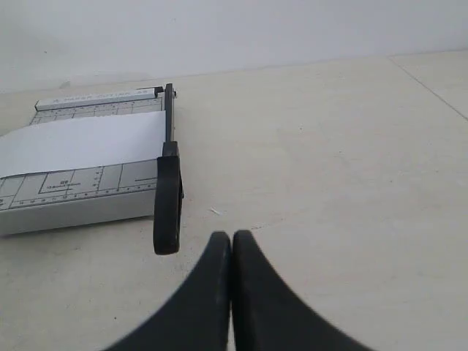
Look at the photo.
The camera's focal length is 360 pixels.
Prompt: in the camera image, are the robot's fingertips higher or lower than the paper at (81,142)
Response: lower

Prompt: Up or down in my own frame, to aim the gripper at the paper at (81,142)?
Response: down

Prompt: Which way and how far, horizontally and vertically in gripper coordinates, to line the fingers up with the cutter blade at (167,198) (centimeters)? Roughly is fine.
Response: 5 cm to the left, then 6 cm down

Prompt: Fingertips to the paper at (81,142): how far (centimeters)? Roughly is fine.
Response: 36 cm

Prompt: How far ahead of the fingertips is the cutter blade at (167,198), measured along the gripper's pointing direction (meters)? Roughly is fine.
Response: 0.17 m

